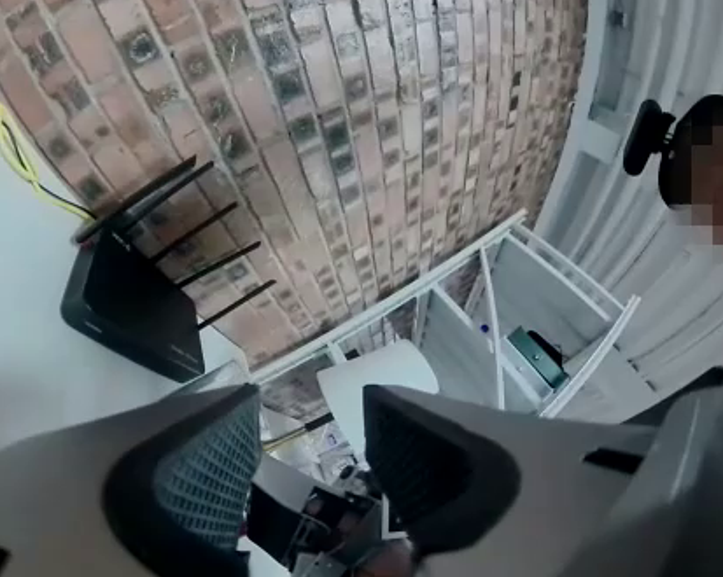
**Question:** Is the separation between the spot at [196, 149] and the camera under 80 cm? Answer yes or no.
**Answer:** yes

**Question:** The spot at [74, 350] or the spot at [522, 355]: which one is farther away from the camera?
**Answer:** spot at [522, 355]

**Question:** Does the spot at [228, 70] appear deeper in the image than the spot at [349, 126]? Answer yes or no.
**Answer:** no

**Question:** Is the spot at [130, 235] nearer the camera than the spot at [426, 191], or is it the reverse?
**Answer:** spot at [130, 235]

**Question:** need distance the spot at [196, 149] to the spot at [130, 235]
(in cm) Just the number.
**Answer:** 20.9

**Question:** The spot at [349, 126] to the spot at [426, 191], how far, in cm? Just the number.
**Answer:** 34.4

